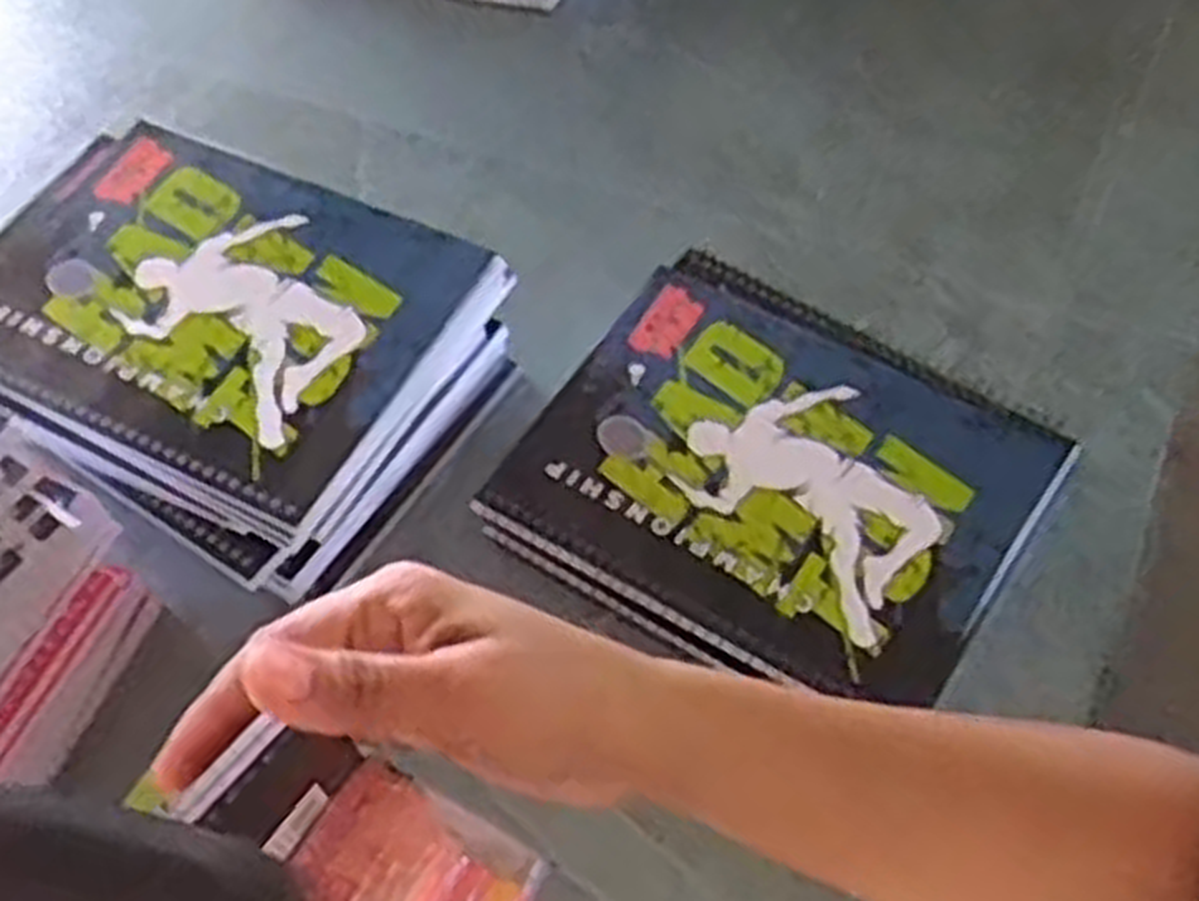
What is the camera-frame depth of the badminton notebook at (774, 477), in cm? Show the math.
Edge pixels: (564, 385), (992, 603)
Actual size parallel to the image plane ≈ 19.9 cm
Apparent size = √((992 − 564)² + (603 − 385)²) = 480 px
Focal length ≈ 1210 px
Depth = focal length × actual size / apparent size = 1210 × 19.9 / 480 = 50.2 cm
